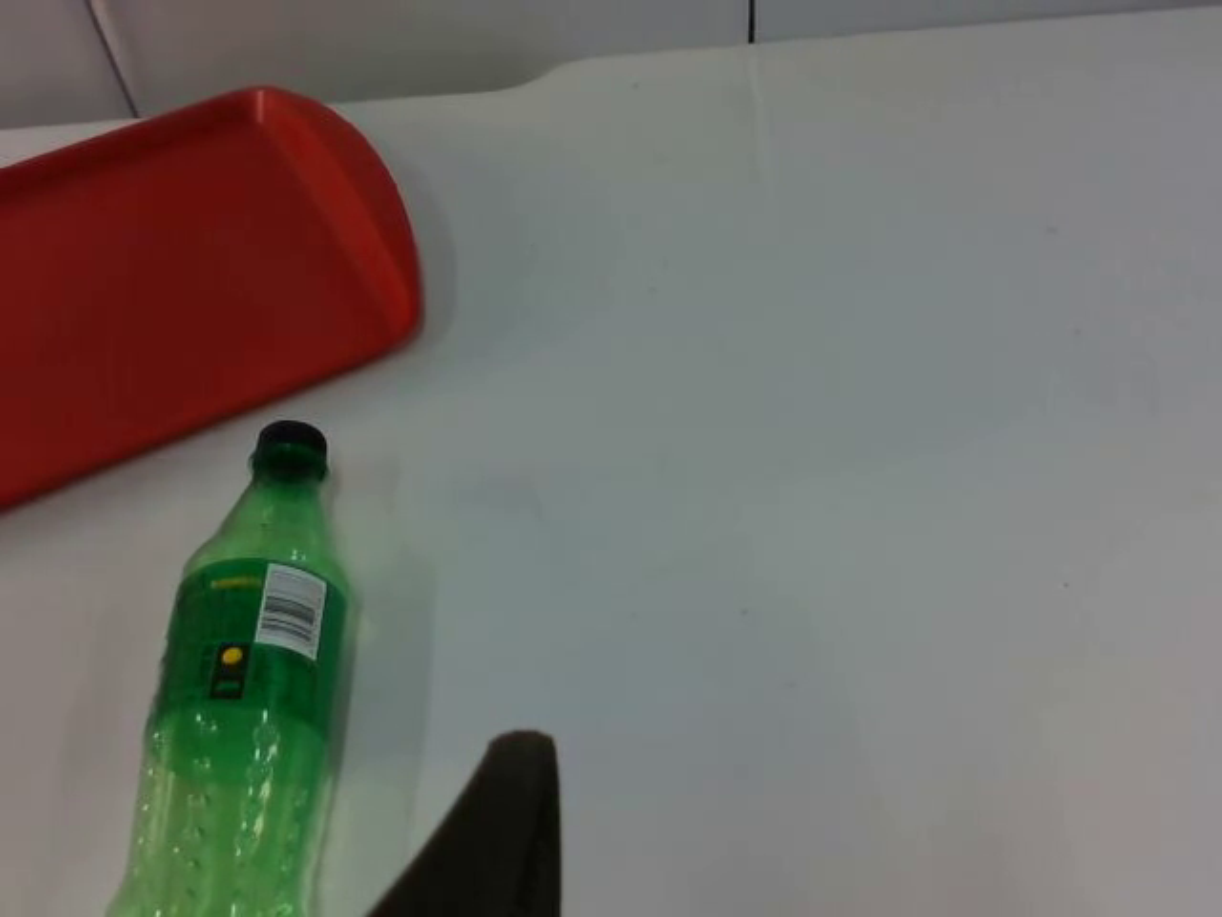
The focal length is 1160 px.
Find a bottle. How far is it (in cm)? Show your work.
Location: (235, 778)
Endpoints: (164, 661), (334, 696)
Apparent size = √((334 - 164)² + (696 - 661)²) = 174 px
Real size ≈ 5.8 cm
Distance from the camera = focal length × real size / apparent size = 1160 × 5.8 / 174 = 38.7 cm
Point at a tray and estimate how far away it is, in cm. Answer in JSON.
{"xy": [210, 256], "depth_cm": 62.6}
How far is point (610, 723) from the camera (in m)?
0.436
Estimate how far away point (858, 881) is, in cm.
39.1
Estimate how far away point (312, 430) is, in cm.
49.2
